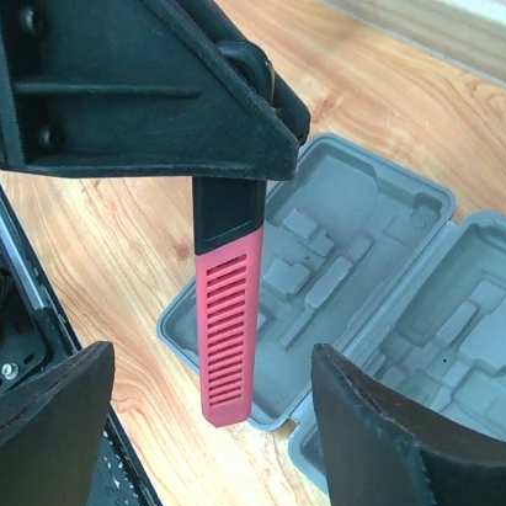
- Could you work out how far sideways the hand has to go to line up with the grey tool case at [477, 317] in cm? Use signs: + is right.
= +15.6
